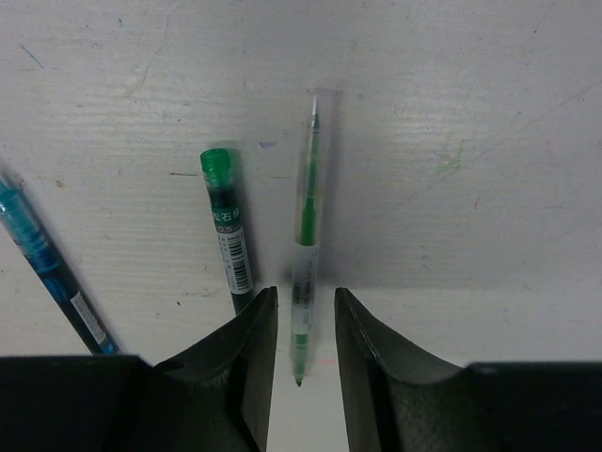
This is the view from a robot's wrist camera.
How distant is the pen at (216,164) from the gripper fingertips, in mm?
Around 57 mm, I'd say.
